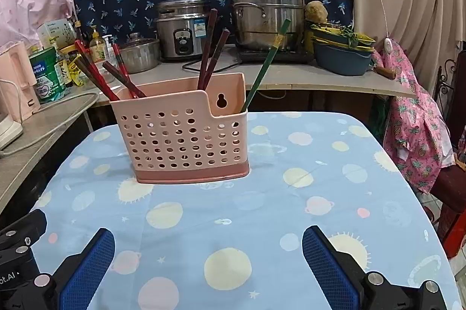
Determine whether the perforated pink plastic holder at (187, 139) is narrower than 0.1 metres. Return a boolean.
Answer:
false
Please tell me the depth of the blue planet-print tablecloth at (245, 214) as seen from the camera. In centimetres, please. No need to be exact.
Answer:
about 30 centimetres
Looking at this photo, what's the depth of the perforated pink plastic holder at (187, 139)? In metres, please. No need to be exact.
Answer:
about 0.32 metres
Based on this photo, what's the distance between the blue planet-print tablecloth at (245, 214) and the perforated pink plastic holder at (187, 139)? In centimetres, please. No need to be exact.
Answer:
about 13 centimetres
